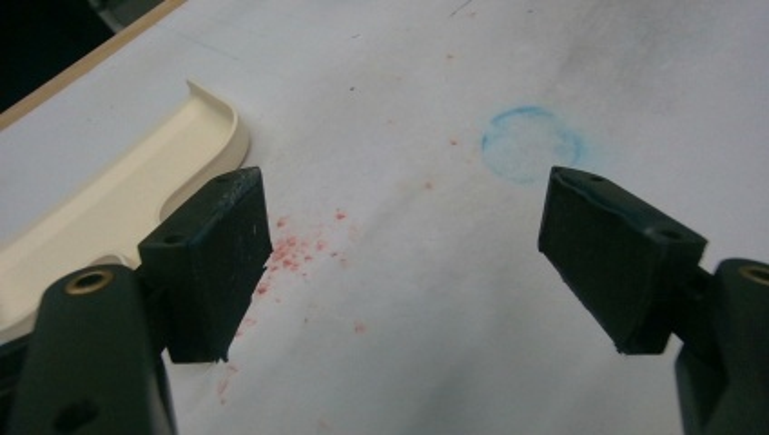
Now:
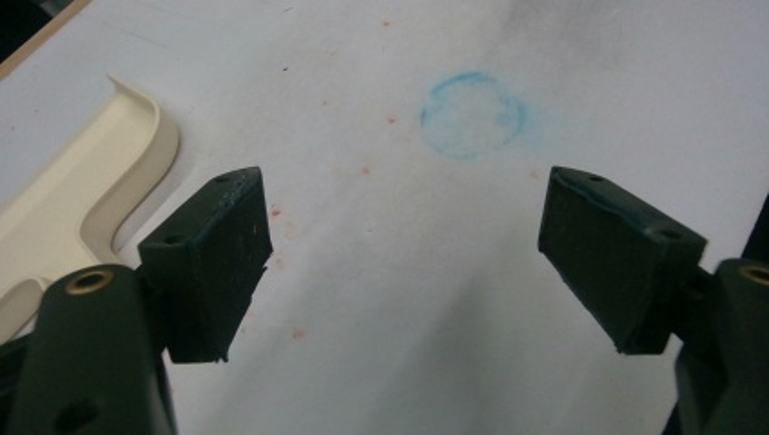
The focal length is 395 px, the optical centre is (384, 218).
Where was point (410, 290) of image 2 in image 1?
[469, 297]
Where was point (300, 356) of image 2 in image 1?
[361, 348]
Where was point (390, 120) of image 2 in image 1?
[452, 142]
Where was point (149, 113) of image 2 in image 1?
[223, 116]
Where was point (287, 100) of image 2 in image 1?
[353, 116]
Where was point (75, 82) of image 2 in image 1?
[150, 84]
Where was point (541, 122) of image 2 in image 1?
[596, 156]
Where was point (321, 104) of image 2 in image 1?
[387, 122]
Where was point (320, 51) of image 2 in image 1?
[386, 75]
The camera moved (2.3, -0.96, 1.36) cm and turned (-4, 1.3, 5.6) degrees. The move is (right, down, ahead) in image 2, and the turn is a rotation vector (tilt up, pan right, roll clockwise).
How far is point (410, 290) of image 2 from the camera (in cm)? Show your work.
In image 1: (469, 297)
Lens distortion: small
Without the rotation = (469, 297) rotated by (4, -1.3, -5.6) degrees = (465, 260)
Shift in x = 465 − 410 = 55 px
Pixels from centre = 465 − 384 = 81 px
Depth = (focal length × move right − pixels from centre × move ahead) / shift = (395 × 2.3 − 81 × 1.36) / 55 = (908.5 − 110.16) / 55 = 798.34 / 55 = 14.5 cm
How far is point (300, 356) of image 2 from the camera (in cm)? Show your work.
In image 1: (361, 348)
Lens distortion: small
Without the rotation = (361, 348) rotated by (4, -1.3, -5.6) degrees = (364, 320)
Shift in x = 364 − 300 = 64 px
Pixels from centre = 364 − 384 = -20 px
Depth = (focal length × move right − pixels from centre × move ahead) / shift = (395 × 2.3 − (-20) × 1.36) / 64 = (908.5 − (-27.2)) / 64 = 935.7 / 64 = 14.6 cm
